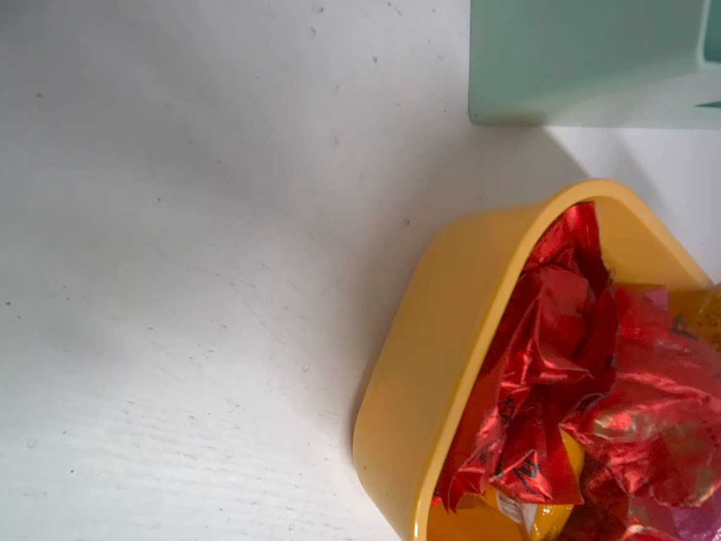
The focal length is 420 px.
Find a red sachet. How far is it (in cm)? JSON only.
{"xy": [544, 367], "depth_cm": 13.2}
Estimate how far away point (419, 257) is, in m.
0.20
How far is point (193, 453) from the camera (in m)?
0.16
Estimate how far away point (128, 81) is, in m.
0.13
